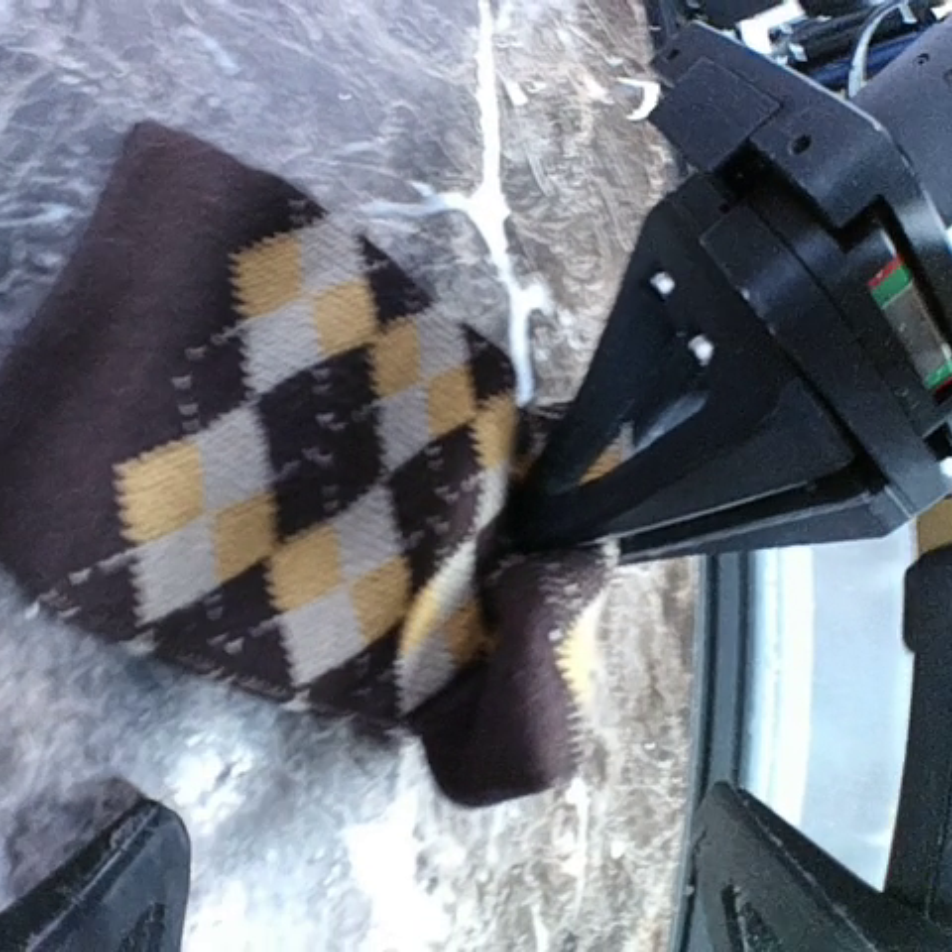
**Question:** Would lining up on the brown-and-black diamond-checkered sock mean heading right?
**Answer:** no

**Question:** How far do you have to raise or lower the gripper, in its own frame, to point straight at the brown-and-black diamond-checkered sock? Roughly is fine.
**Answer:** up: 4 cm

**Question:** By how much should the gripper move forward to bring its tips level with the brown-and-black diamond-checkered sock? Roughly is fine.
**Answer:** around 4 cm

